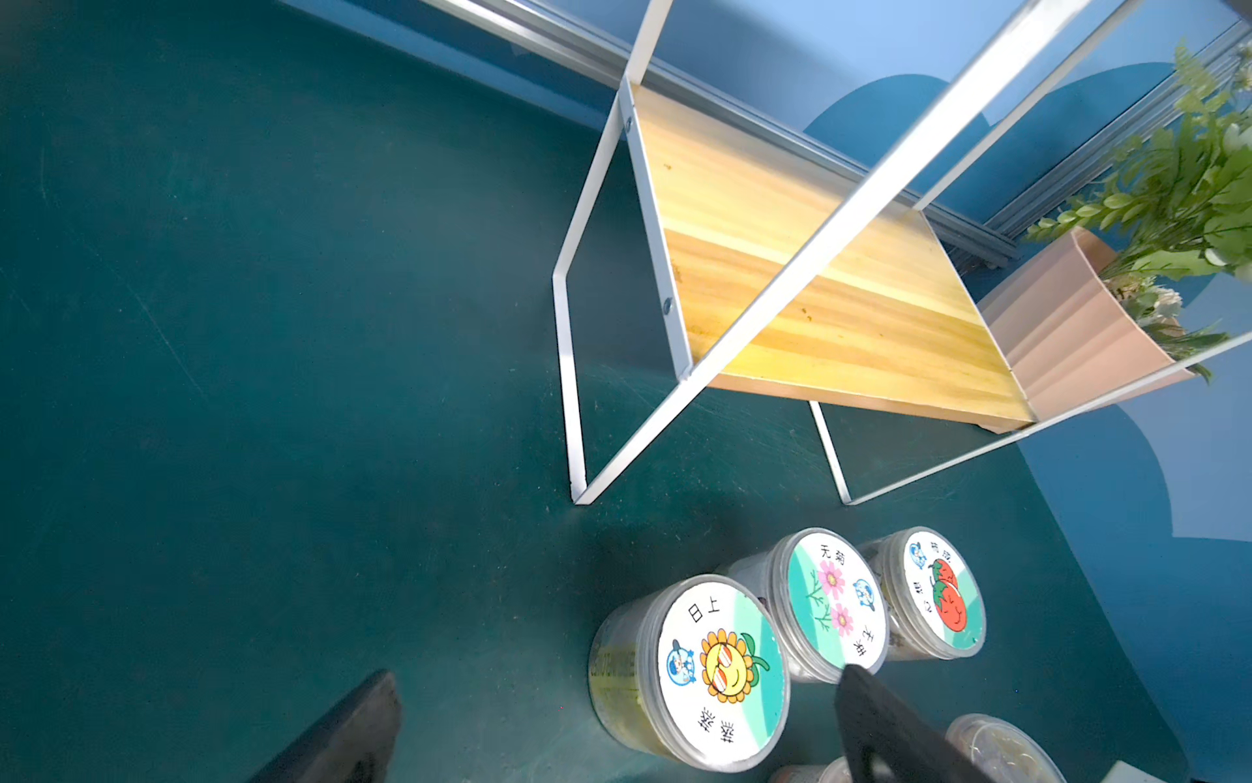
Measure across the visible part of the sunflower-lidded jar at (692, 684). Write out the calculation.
True span ~ 10.5 cm
Endpoints: (601, 721), (781, 648)
Apparent span = sqrt((781 - 601)**2 + (721 - 648)**2) = 194 px
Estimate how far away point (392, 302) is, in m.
0.310
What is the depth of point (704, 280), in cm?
20.8
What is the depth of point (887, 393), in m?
0.236
